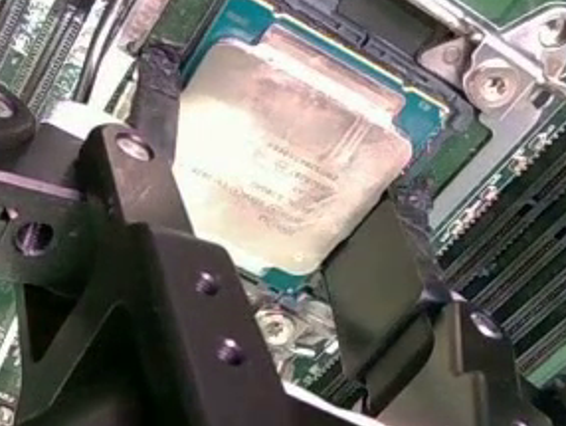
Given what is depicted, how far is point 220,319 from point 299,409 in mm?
14

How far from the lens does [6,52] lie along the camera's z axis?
139 millimetres

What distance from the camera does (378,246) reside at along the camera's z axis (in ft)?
0.466

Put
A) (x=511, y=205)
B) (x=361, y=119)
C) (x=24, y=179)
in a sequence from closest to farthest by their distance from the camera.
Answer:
(x=24, y=179) < (x=361, y=119) < (x=511, y=205)

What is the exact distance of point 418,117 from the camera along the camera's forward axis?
0.480 ft

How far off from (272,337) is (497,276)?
0.165 ft

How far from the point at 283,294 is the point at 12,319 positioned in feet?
0.215

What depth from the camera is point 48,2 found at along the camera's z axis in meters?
0.135

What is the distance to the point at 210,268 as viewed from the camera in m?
0.086

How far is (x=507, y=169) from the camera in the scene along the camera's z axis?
158mm

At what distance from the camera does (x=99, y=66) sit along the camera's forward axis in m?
0.142

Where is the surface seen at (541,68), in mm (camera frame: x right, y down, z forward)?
(45, -26, 143)

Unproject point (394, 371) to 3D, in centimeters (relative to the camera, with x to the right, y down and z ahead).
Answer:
(1.7, 2.4, 12.2)

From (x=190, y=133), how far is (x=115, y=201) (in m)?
0.045

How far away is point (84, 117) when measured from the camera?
118mm

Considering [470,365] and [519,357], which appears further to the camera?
[519,357]

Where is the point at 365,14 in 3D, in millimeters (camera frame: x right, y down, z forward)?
(14, -35, 140)

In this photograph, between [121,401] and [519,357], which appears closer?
[121,401]

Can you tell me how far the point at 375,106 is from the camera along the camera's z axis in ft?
0.465

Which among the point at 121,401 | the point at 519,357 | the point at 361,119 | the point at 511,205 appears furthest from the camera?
the point at 519,357
